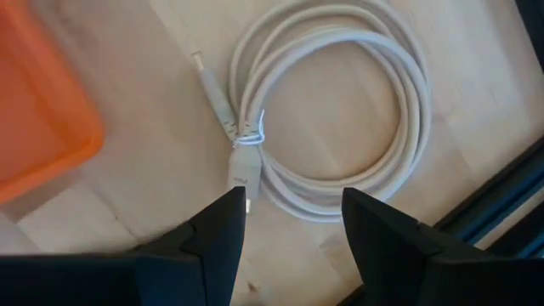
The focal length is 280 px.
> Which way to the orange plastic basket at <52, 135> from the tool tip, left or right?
For the orange plastic basket at <52, 135>, it's left.
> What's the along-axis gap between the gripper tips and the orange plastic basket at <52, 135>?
Estimated 2.3 in.
